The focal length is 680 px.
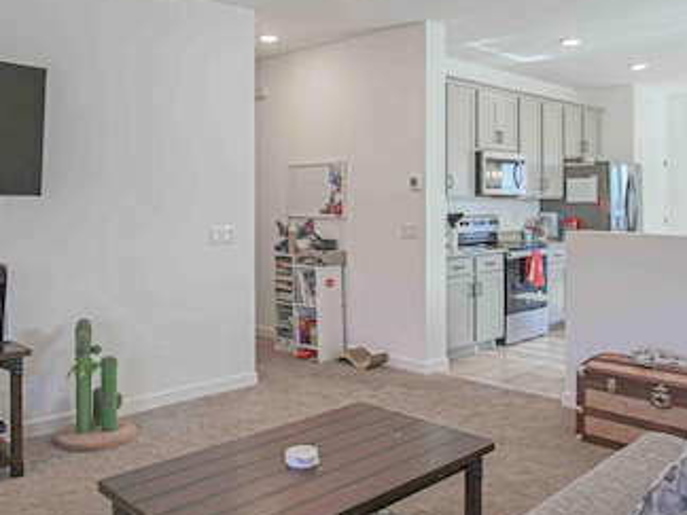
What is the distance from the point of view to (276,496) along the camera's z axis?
1970mm

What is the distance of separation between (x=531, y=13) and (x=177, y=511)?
429 centimetres

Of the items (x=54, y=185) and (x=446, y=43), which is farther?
(x=446, y=43)

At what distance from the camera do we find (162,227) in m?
4.31

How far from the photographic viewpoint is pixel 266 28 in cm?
520

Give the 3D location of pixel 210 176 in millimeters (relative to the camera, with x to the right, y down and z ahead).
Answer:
(-907, -557, 4551)

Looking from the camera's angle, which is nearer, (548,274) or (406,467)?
(406,467)

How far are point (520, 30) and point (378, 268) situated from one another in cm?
224

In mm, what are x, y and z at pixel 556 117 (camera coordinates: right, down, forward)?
(2344, -1560, 7442)

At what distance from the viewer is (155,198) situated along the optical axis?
4266mm

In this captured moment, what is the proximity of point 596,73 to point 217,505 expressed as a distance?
6768 mm

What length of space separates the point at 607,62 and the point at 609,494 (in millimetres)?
5724

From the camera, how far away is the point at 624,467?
7.22ft

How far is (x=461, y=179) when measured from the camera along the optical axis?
20.2ft

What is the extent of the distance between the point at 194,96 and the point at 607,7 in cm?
298

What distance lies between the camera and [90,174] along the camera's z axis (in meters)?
3.93

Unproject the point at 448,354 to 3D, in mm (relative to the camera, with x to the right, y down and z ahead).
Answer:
(859, 788, 5715)

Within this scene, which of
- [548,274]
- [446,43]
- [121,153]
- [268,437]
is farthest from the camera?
[548,274]

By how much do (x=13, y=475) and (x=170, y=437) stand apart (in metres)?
0.82

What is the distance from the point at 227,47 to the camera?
15.0 ft

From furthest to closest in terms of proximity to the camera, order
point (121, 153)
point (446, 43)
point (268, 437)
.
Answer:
point (446, 43) > point (121, 153) > point (268, 437)

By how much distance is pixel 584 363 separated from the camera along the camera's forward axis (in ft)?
13.3

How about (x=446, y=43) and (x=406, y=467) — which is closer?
(x=406, y=467)
